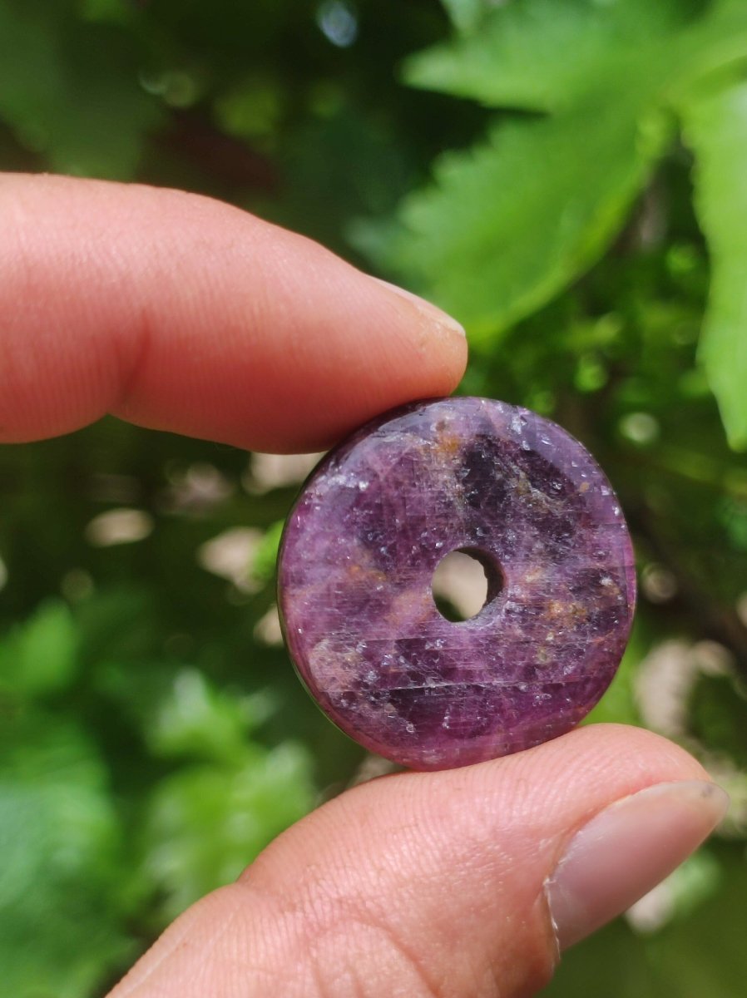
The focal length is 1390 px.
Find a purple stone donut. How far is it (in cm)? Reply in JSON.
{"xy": [398, 557], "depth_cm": 11.1}
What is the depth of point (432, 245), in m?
0.130
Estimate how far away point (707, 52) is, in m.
0.126
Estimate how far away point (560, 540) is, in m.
0.112
